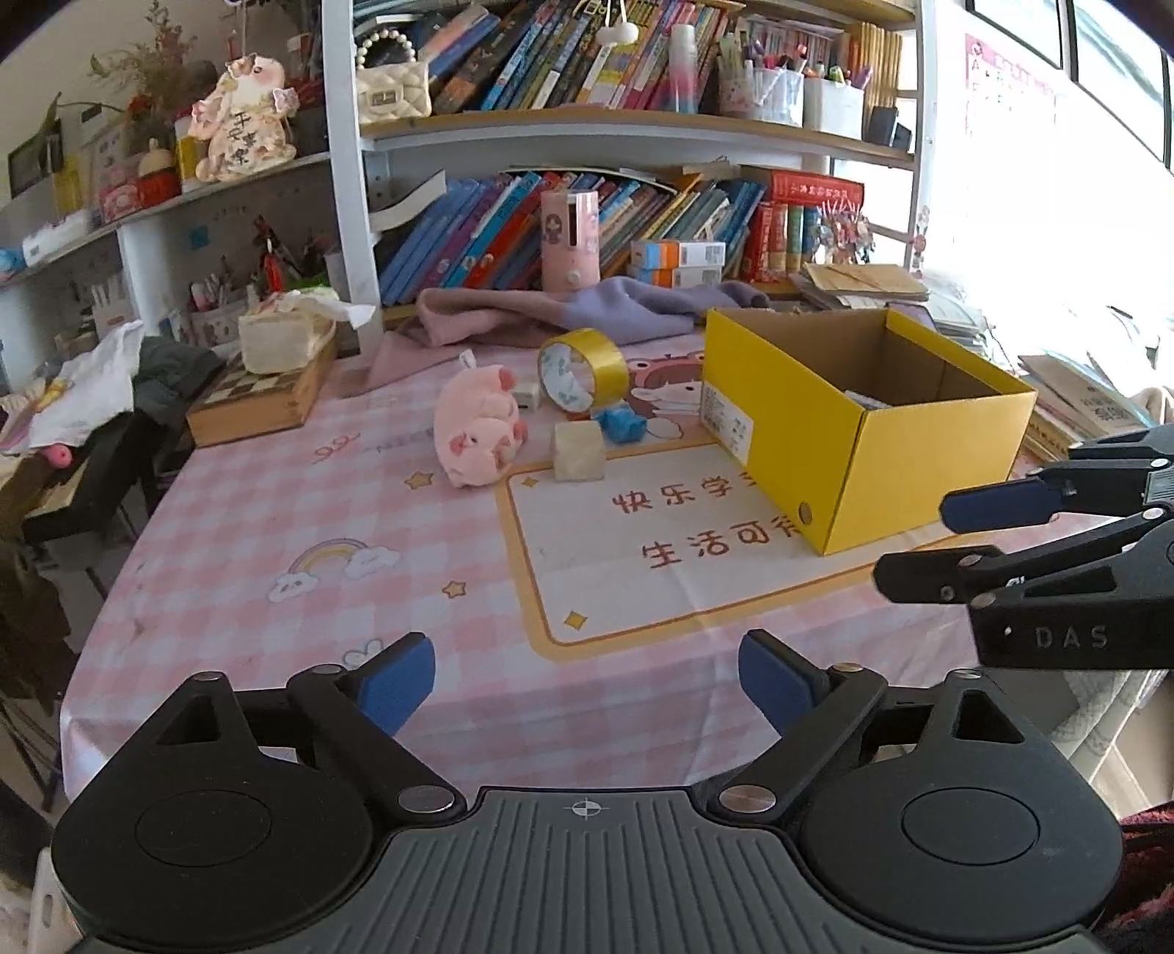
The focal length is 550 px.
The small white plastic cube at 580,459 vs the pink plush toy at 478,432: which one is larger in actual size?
pink plush toy
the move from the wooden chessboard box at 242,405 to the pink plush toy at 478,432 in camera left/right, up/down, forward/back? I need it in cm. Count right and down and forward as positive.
+30, +5, -9
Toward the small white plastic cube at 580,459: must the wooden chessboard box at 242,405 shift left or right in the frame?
right
